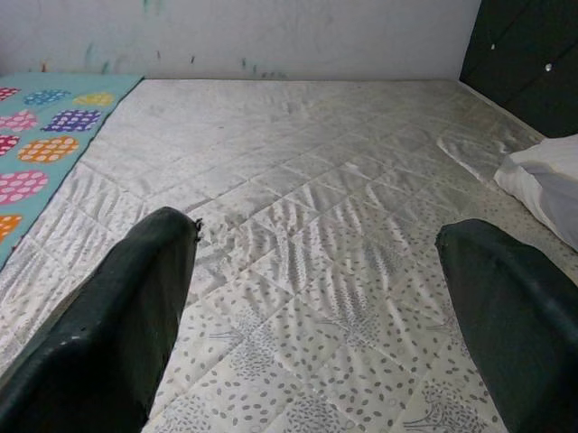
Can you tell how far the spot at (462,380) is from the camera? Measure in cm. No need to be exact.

About 44 cm

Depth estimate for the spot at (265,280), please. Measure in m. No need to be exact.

About 0.57 m

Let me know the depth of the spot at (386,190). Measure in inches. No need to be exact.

About 31 in

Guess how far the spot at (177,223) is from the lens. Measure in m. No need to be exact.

About 0.09 m

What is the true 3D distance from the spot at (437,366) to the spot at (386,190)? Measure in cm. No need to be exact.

About 40 cm

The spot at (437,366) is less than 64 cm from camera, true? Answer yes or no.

Yes

